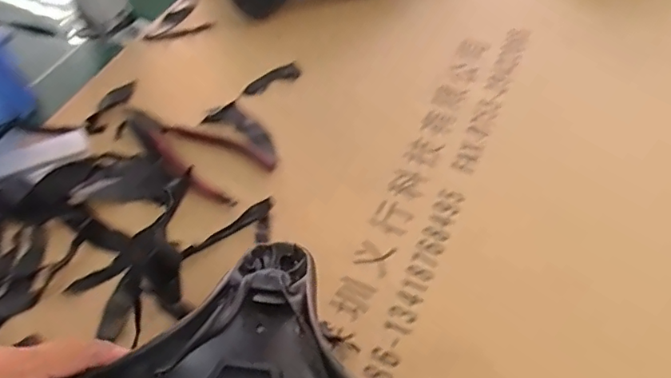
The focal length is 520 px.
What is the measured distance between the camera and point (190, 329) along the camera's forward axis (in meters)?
0.300

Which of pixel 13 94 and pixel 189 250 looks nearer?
pixel 189 250

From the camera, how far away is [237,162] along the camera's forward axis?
451 millimetres

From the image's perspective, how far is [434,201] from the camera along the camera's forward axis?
42.8cm

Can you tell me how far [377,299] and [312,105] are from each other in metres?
0.229

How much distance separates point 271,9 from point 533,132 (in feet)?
0.998

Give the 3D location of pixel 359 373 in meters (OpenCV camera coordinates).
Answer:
(0.016, 0.122, 0.346)

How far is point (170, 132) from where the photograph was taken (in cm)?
47.8

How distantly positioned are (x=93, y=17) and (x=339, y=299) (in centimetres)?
42.9

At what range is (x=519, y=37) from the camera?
0.559 meters

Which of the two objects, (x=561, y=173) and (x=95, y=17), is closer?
(x=561, y=173)

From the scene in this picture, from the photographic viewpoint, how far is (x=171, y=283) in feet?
1.241

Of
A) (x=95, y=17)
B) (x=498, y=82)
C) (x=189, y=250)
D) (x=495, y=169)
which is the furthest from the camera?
(x=95, y=17)

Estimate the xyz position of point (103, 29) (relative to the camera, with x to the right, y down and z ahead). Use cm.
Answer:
(-26.0, -17.9, 58.7)

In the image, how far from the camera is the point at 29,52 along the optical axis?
0.515 m

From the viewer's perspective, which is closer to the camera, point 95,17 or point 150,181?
point 150,181

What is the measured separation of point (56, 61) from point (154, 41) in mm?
110

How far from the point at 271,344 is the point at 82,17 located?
1.632ft

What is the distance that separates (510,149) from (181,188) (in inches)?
11.22

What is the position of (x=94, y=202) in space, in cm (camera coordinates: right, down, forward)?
(-19.9, 1.1, 43.1)

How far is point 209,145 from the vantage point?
46.6 centimetres

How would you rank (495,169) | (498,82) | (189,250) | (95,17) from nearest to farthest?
(189,250)
(495,169)
(498,82)
(95,17)

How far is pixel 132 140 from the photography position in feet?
1.583
